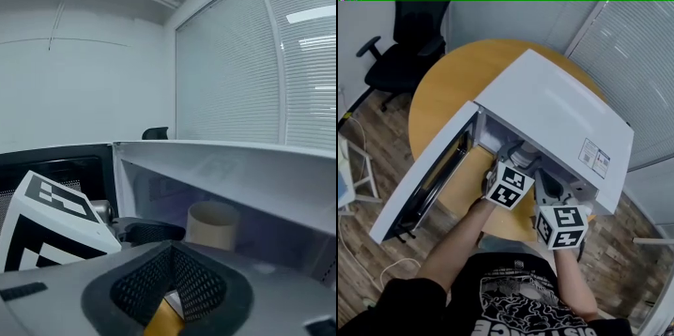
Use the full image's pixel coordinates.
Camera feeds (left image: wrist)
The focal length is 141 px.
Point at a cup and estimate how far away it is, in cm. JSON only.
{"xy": [213, 226], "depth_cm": 18.5}
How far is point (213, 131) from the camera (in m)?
1.153
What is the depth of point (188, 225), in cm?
22.3
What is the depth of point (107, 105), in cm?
137.4
